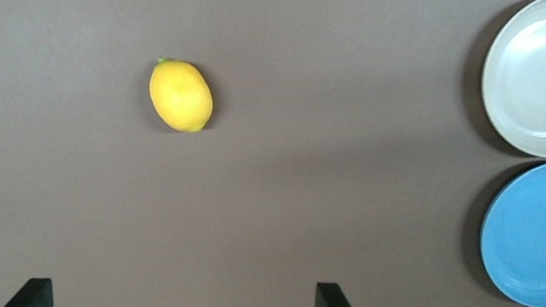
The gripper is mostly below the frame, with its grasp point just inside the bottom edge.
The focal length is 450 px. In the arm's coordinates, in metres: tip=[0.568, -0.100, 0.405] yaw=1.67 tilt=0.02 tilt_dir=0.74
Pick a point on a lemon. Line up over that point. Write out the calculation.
Lemon: pixel (179, 90)
Spot straight below the gripper: (201, 152)
Gap right in the image ~ -0.021 m
Gap up in the image ~ 0.078 m
Image right, in the arm's axes = (cos(yaw), sin(yaw)) = (cos(1.67), sin(1.67)) = (-0.099, 0.995)
Image up, in the arm's axes = (-sin(yaw), cos(yaw)) = (-0.995, -0.099)
Move = gap right * image right + gap up * image up = -0.021 * (-0.099, 0.995) + 0.078 * (-0.995, -0.099) = (-0.076, -0.029) m
Target = tip + move = (0.568, -0.100) + (-0.076, -0.029) = (0.492, -0.129) m
Distance to move = sqrt((-0.076)**2 + (-0.029)**2) = 0.081 m
Already lined up (within 0.02 m)? 0.081 >= 0.02, so no
